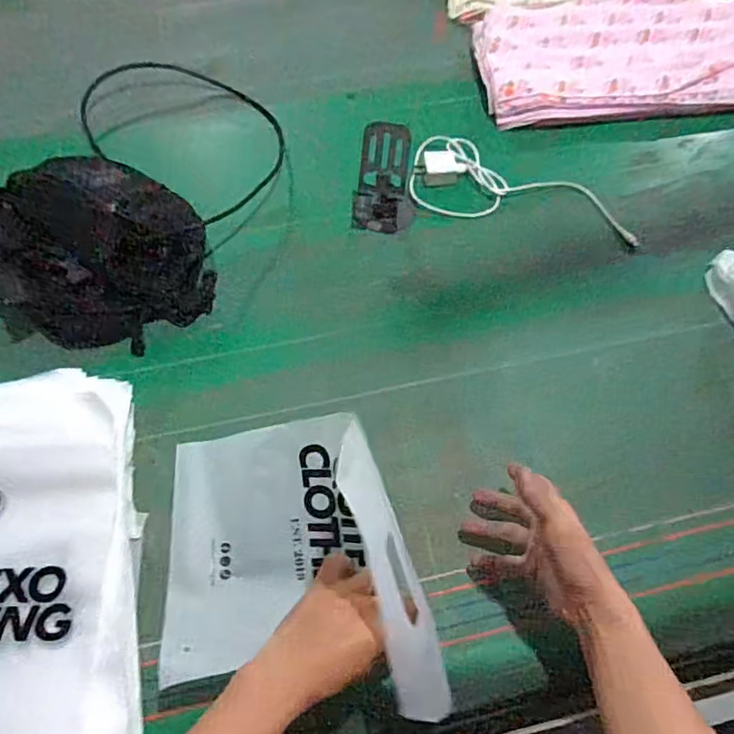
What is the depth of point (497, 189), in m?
0.76
